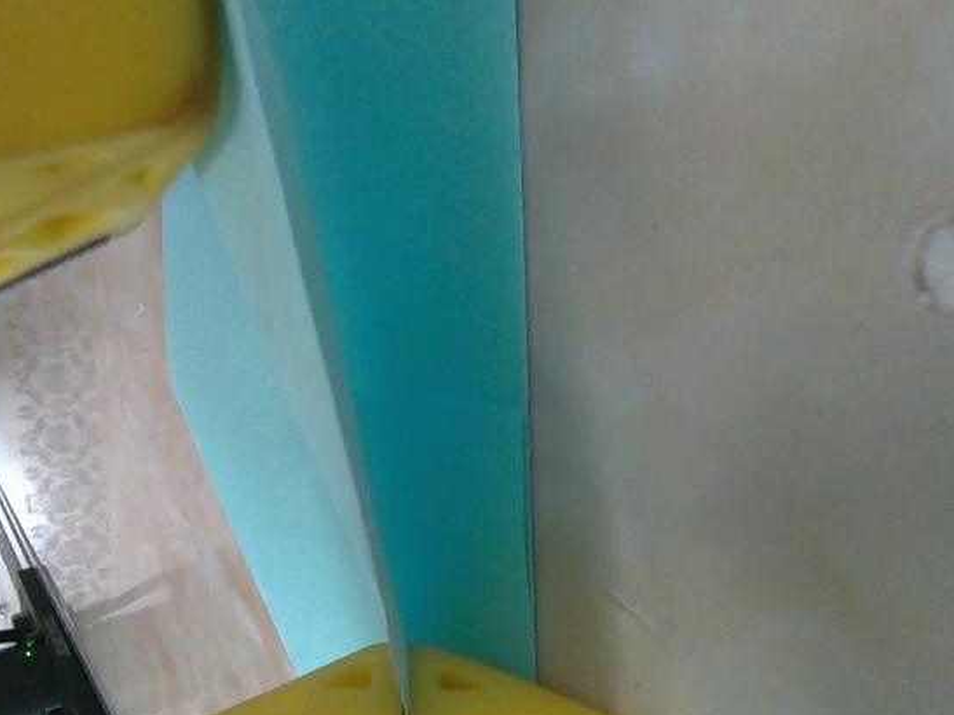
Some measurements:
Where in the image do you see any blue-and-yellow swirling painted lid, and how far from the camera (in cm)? No blue-and-yellow swirling painted lid in view, so I can't say.
Measure the gap from the fingertips to the paper at (426, 309). No need to be exact. The gap is 5 centimeters.
